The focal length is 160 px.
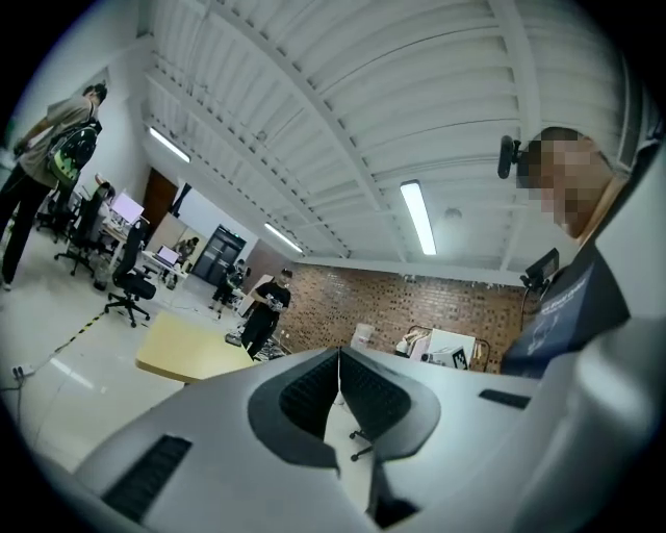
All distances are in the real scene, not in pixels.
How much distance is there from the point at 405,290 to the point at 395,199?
1576mm

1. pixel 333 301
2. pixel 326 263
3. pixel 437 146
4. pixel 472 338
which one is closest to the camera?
pixel 437 146

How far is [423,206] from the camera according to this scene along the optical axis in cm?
143.9

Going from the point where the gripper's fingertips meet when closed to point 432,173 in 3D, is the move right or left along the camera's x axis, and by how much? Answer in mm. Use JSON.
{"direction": "right", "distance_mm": 1043}

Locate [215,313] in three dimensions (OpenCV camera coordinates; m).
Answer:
(-3.245, 1.163, 3.438)

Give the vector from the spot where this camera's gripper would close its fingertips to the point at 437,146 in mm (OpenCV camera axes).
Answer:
(971, -1287, 1065)

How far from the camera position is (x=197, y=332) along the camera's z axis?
0.767 meters

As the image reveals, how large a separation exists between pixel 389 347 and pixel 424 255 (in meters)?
1.787

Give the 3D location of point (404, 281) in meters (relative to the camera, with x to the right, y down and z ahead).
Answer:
(1.207, 0.221, 2.795)

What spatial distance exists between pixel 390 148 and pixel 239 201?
361.0 cm

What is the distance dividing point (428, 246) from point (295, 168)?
89.24 inches

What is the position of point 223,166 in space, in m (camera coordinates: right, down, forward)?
(-2.473, -2.215, 2.540)

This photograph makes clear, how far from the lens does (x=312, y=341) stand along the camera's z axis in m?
3.276

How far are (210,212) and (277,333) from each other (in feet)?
22.548

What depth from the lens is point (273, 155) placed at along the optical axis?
201.2cm

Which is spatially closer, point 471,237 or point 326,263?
point 471,237

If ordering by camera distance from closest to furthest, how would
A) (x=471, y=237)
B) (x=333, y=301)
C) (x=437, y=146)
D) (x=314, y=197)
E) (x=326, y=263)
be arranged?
(x=437, y=146), (x=471, y=237), (x=314, y=197), (x=333, y=301), (x=326, y=263)

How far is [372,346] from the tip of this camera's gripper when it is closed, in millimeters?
2789

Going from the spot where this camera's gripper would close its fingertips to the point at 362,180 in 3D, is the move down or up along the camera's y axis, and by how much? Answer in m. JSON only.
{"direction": "up", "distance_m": 1.114}

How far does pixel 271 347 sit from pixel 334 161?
372.1 centimetres

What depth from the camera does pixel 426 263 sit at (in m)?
2.714

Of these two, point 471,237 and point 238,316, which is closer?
point 471,237

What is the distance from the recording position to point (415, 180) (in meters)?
1.265

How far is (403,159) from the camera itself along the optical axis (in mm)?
1477

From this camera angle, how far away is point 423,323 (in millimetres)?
2253

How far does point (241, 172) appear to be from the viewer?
8.501 ft
